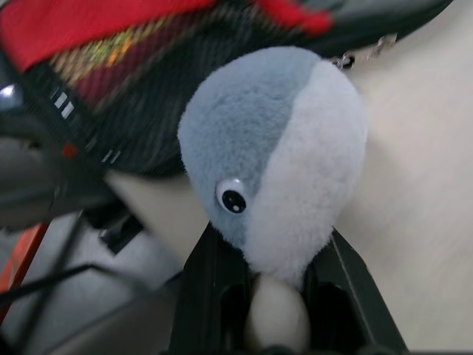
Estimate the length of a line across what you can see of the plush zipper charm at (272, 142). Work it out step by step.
Actual size ≈ 4.9 cm
Endpoints: (224, 239), (316, 55)
Size in the image = √((316 − 224)² + (239 − 55)²) = 206 px
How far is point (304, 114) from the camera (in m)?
0.060
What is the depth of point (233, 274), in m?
0.062
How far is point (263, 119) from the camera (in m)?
0.061
